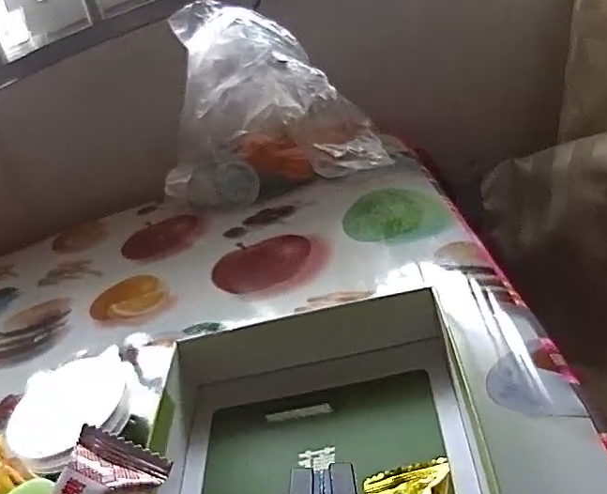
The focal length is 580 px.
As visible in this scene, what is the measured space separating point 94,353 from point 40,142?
1.236ft

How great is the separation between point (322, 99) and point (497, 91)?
292 mm

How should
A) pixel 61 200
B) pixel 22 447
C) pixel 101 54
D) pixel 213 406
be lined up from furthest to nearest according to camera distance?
pixel 61 200 > pixel 101 54 > pixel 213 406 > pixel 22 447

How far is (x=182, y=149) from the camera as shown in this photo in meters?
0.575

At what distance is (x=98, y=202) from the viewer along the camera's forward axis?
0.695 m

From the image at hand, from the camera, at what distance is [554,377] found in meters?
0.268

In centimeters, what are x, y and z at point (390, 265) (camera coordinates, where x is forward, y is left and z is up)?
(40.0, -6.1, -1.2)

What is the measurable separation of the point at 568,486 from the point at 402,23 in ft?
1.841

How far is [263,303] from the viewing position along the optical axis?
1.325ft

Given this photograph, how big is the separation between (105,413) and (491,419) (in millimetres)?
181

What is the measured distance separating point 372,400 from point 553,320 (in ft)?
1.247

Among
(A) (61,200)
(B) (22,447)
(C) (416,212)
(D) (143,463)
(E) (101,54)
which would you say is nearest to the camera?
(D) (143,463)

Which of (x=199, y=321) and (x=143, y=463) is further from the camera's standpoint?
(x=199, y=321)

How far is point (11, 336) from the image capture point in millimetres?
472

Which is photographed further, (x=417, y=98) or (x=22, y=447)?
(x=417, y=98)

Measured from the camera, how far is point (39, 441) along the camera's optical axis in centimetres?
23.9

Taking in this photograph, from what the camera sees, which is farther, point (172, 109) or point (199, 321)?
point (172, 109)

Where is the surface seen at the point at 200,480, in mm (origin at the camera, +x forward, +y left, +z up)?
(268, 52, -115)

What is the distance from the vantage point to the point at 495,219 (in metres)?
0.653

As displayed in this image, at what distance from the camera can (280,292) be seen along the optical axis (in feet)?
1.343

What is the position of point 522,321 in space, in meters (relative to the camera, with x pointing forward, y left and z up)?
(0.314, -0.126, -0.040)

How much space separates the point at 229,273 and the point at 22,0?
519 mm

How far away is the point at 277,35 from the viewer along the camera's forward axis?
0.495 meters
